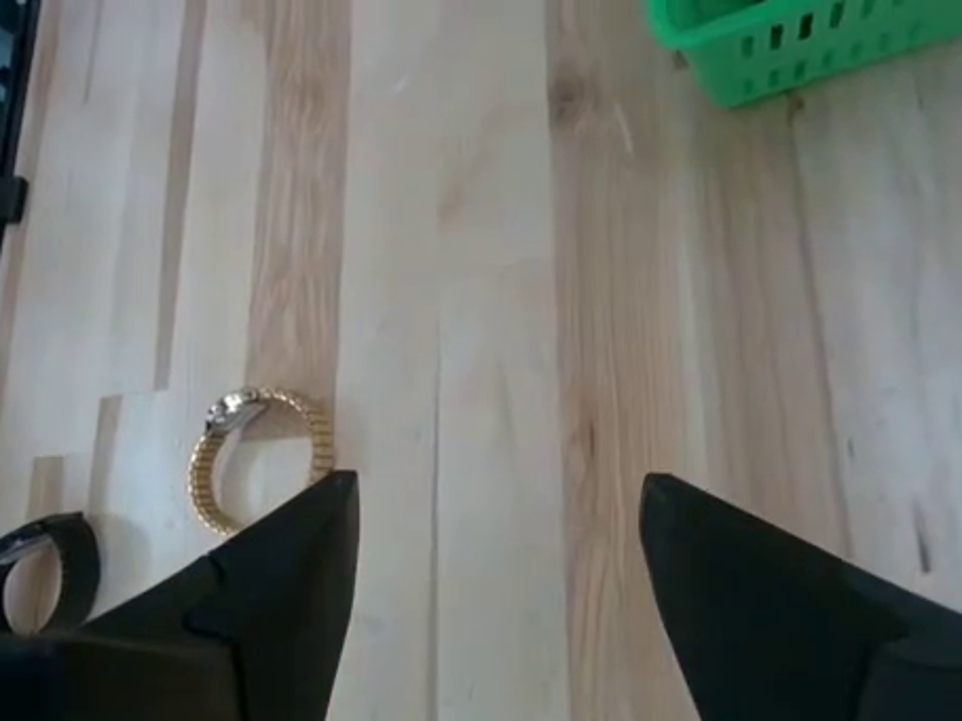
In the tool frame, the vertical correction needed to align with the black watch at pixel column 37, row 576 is 0.139 m down.
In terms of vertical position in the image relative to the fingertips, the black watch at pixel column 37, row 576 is further down.
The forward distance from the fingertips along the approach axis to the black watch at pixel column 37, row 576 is 0.169 m.
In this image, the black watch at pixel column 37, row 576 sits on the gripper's left.
